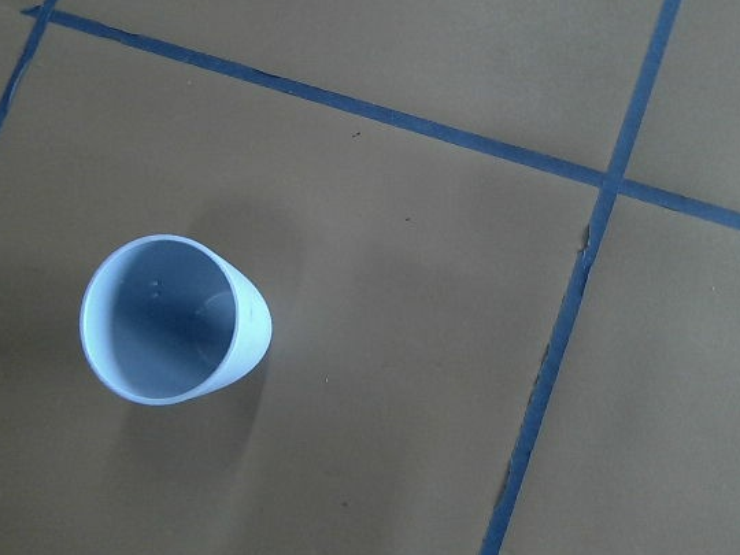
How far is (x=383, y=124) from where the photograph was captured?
404 millimetres

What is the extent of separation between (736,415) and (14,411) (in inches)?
17.24

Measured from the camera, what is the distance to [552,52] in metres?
0.399

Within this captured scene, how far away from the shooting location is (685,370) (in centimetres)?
36.7

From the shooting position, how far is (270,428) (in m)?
0.387

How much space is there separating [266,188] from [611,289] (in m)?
0.221

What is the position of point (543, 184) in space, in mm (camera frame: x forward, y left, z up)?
(389, -106, 57)

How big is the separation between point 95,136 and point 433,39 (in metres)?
0.234

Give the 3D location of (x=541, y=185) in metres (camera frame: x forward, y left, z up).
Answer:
(0.388, -0.105, 0.056)

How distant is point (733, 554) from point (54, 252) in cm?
44.7

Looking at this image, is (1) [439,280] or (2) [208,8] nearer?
(1) [439,280]

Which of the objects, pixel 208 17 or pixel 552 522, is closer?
pixel 552 522

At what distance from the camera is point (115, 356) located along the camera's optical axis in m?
0.324

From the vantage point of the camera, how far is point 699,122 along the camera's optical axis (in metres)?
0.384

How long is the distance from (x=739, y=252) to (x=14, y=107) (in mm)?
476

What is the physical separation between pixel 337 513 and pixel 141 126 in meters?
0.278

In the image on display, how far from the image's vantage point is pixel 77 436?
1.307 ft

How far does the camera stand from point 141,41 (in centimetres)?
43.0

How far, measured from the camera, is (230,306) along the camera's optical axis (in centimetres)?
39.7

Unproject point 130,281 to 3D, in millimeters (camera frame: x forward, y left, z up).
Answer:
(329, 125, -2)

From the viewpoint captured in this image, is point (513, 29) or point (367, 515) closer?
point (367, 515)

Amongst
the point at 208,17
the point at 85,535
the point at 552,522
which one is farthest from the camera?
the point at 208,17

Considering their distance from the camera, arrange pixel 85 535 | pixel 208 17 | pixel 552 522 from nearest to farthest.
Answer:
pixel 552 522, pixel 85 535, pixel 208 17
